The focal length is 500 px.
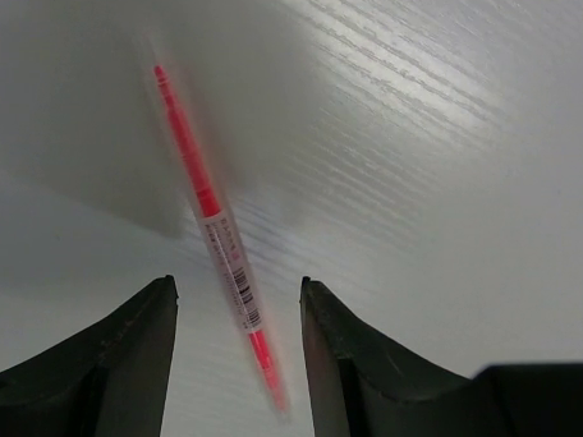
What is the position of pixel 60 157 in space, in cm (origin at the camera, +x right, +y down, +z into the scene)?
(-6.8, -1.8, 14.4)

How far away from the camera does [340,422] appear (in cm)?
8.5

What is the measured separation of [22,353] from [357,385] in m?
0.152

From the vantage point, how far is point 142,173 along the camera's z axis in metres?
0.149

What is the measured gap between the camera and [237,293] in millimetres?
174

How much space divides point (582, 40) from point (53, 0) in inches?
5.72

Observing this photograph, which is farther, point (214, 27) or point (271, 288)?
point (271, 288)

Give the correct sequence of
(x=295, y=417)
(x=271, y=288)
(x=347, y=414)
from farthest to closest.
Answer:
(x=295, y=417) → (x=271, y=288) → (x=347, y=414)

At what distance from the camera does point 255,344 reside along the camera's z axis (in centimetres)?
18.6

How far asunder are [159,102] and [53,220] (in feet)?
0.170

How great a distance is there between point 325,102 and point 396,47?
2.4cm

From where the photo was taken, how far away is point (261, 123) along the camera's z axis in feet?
0.482

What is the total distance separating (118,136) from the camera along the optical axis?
5.63 inches

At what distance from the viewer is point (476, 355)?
0.204 m

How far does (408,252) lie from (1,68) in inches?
5.39

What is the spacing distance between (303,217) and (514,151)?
6.9 centimetres

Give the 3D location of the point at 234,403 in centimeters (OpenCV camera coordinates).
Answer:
(-2.3, 7.5, 20.1)

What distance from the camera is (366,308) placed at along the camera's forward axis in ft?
0.608

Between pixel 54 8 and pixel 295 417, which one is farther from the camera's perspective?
pixel 295 417

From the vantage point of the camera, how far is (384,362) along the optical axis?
3.29 inches

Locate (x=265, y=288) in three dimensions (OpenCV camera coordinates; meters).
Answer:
(-0.009, 0.024, 0.176)

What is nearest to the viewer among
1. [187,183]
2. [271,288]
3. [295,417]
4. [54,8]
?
[54,8]

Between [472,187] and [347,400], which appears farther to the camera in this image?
[472,187]
